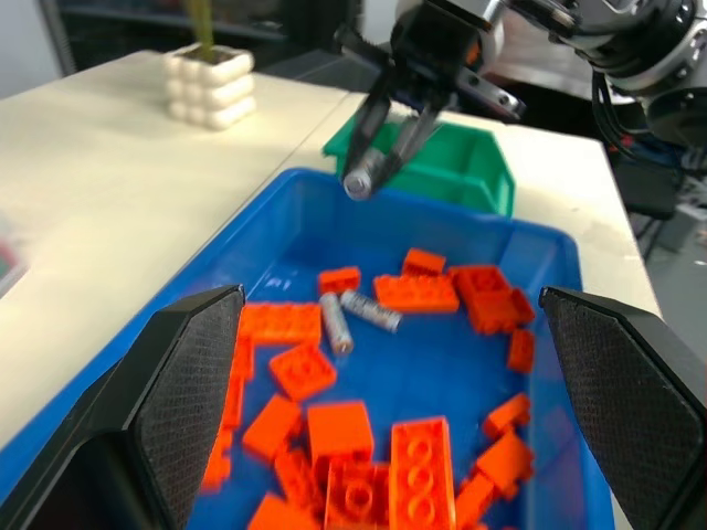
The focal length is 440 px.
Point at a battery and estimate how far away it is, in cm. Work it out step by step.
Location: (355, 303)
Edges: (342, 297), (397, 324)
Size in pixels = sqrt((397 - 342)**2 + (324 - 297)**2) = 61 px
Real size ~ 4.4 cm
Depth = focal length * real size / size in pixels = 440 * 4.4 / 61 = 31.7 cm
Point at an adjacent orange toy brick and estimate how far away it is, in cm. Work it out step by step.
Location: (303, 370)
Edges: (279, 383), (327, 360)
Size in pixels = sqrt((327 - 279)**2 + (383 - 360)**2) = 53 px
Real size ~ 3.2 cm
Depth = focal length * real size / size in pixels = 440 * 3.2 / 53 = 26.6 cm
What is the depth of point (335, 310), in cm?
29.7
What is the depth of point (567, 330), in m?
0.091
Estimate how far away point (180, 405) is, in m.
0.067
